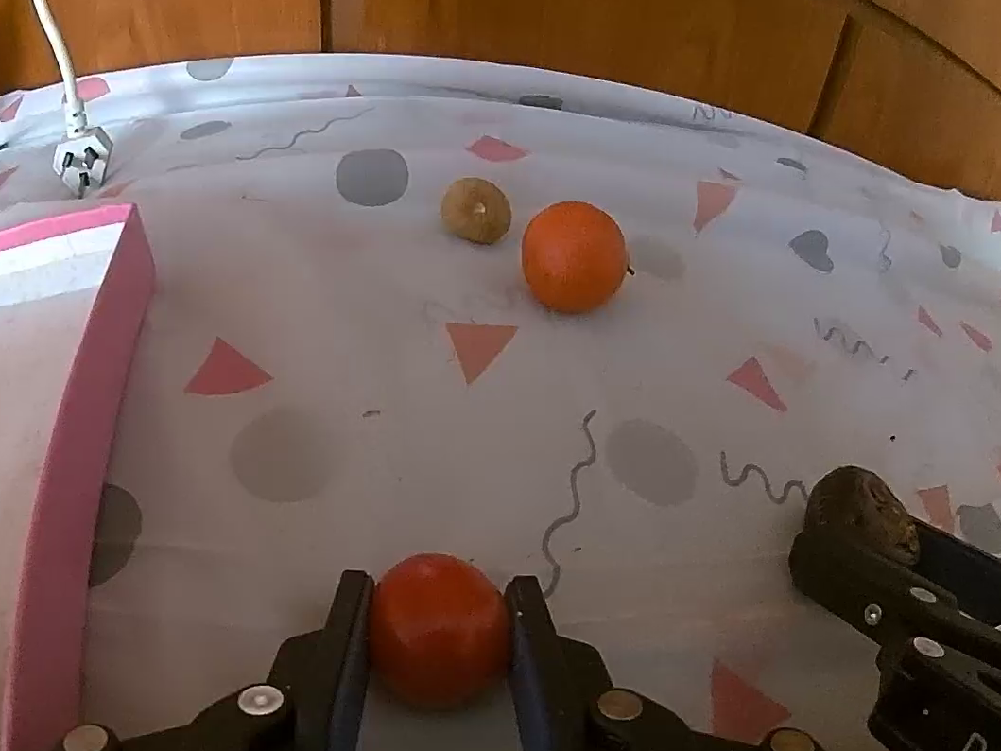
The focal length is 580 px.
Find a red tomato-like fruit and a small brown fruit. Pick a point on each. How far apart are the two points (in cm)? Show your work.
Red tomato-like fruit: at (441, 639), depth: about 10.0 cm
Small brown fruit: at (474, 208), depth: about 21.3 cm
Difference across the image: about 12.6 cm
Depth difference = 21.3 - 10.0 = 11.3 cm
Total distance = sqrt(difference across the image^2 + depth difference^2) = sqrt(12.6^2 + 11.3^2) = 16.9 cm
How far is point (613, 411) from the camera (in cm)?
17.0
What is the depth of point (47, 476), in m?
0.10
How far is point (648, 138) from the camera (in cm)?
31.5
